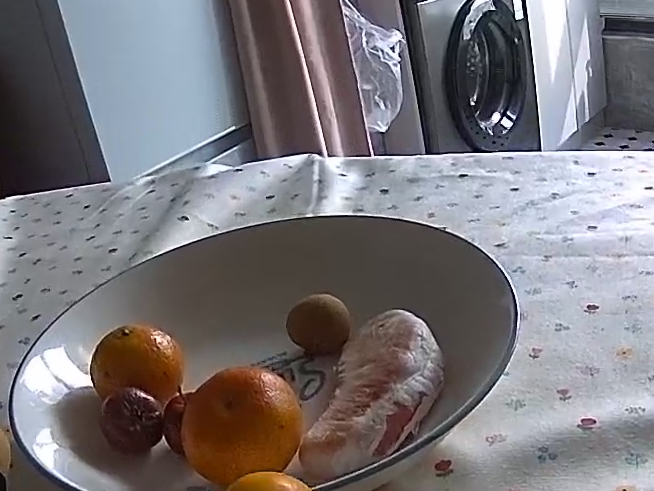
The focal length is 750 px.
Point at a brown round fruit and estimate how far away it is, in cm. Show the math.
Location: (321, 324)
Edge pixels: (286, 324), (351, 324)
Apparent size = 351 − 286 = 65 px
Physical size ≈ 2.9 cm
Depth = focal length × physical size ÷ apparent size = 750 × 2.9 ÷ 65 = 33.5 cm
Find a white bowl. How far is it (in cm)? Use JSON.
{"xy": [221, 293], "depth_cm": 37.5}
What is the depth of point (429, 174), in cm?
51.3
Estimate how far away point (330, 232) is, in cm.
37.4
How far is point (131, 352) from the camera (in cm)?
30.9
